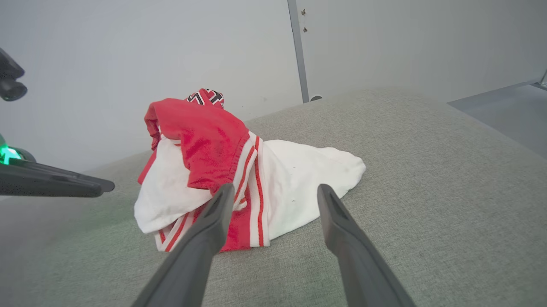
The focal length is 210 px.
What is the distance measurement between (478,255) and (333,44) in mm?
575

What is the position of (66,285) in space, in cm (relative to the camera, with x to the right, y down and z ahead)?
(-19.0, 10.6, 18.3)

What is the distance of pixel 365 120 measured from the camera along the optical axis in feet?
0.97

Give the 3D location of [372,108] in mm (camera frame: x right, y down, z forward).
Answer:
(151, -95, 322)

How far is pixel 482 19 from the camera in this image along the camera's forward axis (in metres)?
0.57

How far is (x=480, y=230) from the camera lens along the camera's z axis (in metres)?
0.15

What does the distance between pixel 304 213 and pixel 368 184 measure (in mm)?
73

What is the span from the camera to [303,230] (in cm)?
18.0

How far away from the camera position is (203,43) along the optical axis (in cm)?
46.7

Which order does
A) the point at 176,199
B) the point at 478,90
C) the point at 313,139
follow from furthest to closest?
the point at 478,90
the point at 313,139
the point at 176,199

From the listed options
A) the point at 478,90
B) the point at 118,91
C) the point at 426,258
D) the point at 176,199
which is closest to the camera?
the point at 426,258

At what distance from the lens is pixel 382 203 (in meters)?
0.19

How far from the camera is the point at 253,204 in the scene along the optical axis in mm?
183

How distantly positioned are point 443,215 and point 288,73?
477mm

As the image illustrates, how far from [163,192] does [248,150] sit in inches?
3.16

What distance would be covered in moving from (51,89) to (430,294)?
29.36 inches

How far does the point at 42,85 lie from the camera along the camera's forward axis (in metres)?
0.45

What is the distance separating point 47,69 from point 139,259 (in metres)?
0.54

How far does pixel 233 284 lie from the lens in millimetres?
159

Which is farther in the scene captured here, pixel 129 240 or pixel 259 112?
pixel 259 112

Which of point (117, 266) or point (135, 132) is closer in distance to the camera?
point (117, 266)

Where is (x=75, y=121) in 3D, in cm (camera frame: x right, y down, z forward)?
(-49.5, -12.2, 51.0)

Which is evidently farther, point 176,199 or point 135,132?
point 135,132
